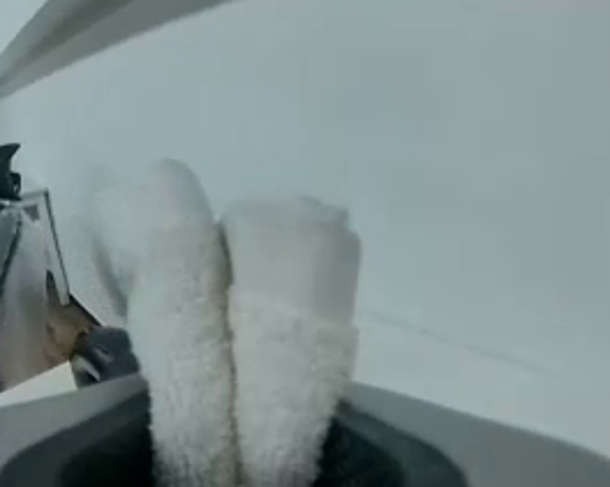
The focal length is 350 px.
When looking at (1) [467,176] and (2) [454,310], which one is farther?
(2) [454,310]

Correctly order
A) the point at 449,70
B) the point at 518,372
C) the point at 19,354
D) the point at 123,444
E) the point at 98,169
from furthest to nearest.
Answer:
the point at 98,169, the point at 19,354, the point at 518,372, the point at 449,70, the point at 123,444

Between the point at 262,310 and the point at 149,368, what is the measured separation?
0.098ft

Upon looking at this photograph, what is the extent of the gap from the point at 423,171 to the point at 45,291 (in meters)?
1.013

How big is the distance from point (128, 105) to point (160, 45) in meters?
0.235

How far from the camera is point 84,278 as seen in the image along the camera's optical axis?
5.172ft

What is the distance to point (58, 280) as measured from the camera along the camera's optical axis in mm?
1789

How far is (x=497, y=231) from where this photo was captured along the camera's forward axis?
0.438 metres

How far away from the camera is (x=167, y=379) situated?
7.3cm

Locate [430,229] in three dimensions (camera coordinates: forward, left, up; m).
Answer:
(0.490, -0.177, 0.017)

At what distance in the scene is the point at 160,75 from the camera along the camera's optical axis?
705 millimetres

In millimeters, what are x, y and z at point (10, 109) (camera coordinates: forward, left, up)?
(1711, 1963, 863)

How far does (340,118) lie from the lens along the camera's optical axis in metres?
0.504

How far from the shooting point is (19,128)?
5.387 ft

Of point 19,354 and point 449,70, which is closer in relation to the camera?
point 449,70

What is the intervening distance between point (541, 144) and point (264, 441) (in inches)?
17.30

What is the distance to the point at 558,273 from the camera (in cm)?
41.0
